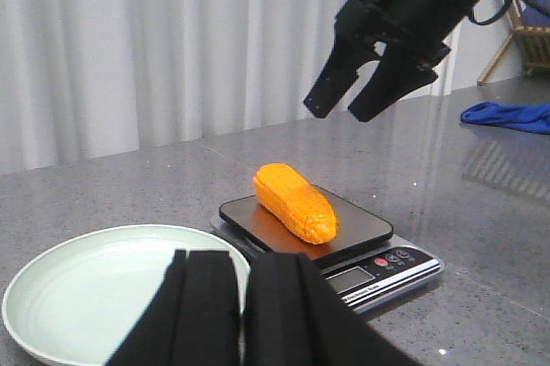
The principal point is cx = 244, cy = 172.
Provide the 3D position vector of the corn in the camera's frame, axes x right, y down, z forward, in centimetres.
(4.0, 2.1, 48.1)
